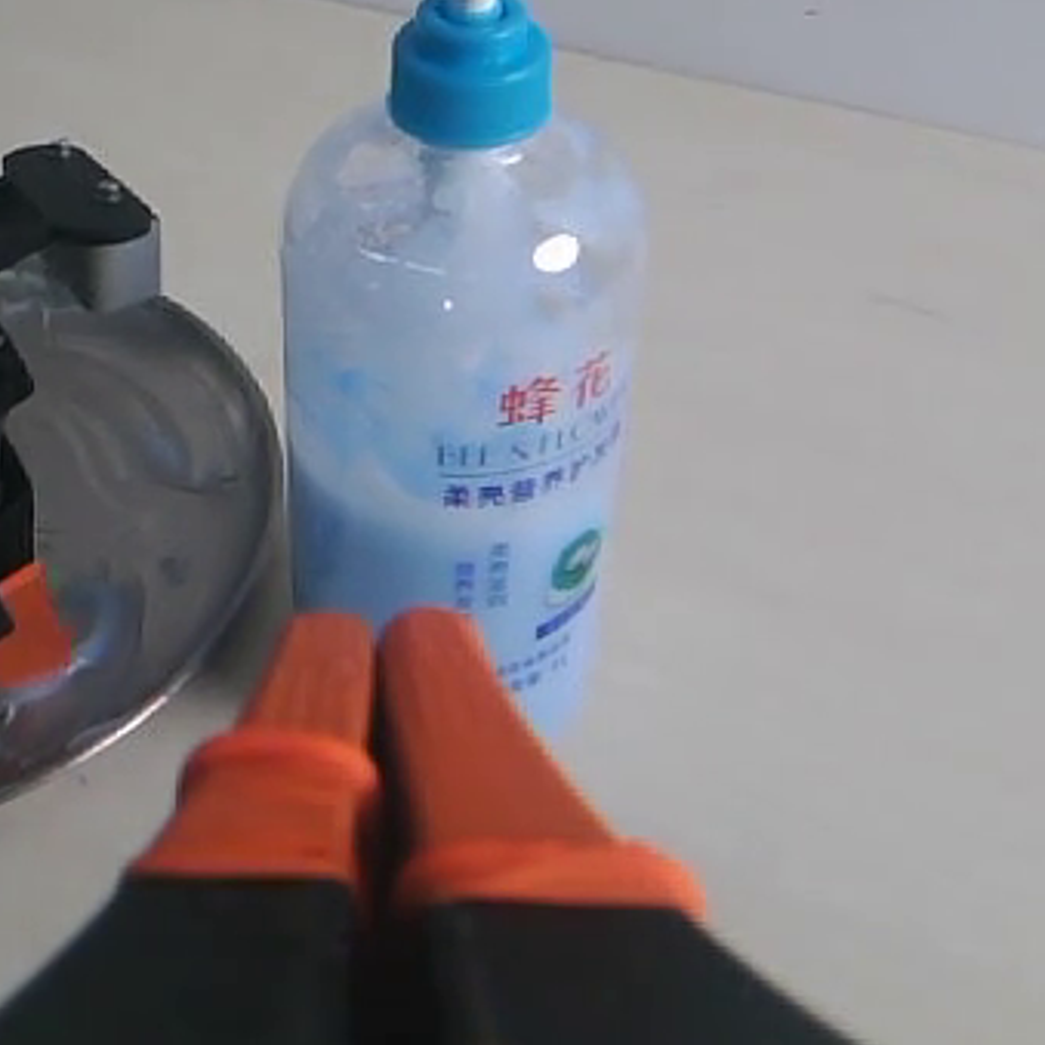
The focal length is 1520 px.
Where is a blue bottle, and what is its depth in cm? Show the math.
Location: (467, 235)
Opposite edges: (284, 232), (642, 266)
Span in the image = √((642 − 284)² + (266 − 232)²) = 360 px
Physical span ≈ 8.6 cm
Distance from the camera = focal length × physical span ÷ span in the image = 1520 × 8.6 ÷ 360 = 36.3 cm
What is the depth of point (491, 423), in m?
0.353
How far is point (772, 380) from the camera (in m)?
0.564
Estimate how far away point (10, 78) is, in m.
0.731
